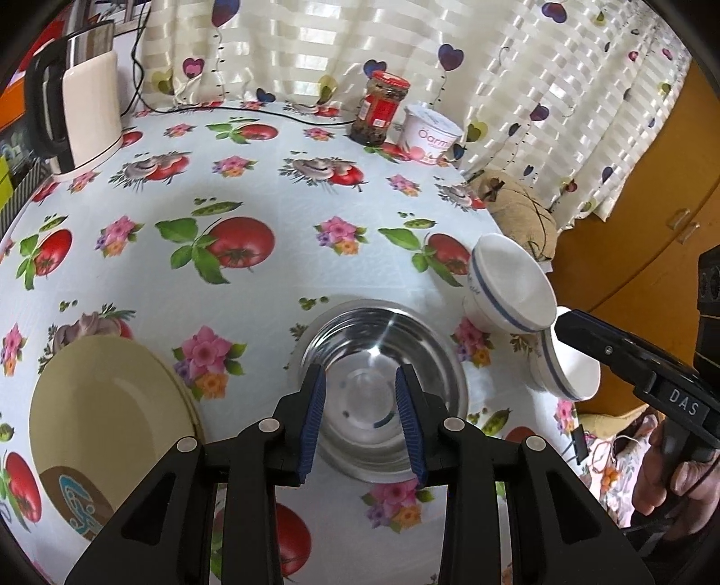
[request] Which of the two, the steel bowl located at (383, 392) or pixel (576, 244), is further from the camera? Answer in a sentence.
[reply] In this photo, of the steel bowl located at (383, 392) and pixel (576, 244), the more distant one is pixel (576, 244).
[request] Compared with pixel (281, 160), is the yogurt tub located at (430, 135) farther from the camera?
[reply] Yep
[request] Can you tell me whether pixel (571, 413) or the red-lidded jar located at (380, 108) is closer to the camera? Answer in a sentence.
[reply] Of pixel (571, 413) and the red-lidded jar located at (380, 108), the lower depth value goes to pixel (571, 413).
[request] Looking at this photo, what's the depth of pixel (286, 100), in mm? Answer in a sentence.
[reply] The distance from the camera to pixel (286, 100) is 437 millimetres.
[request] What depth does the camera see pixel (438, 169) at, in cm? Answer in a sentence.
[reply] Looking through the camera, pixel (438, 169) is about 46.6 centimetres away.
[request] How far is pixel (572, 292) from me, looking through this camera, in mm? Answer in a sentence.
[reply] Seen from the camera, pixel (572, 292) lies at a depth of 791 millimetres.
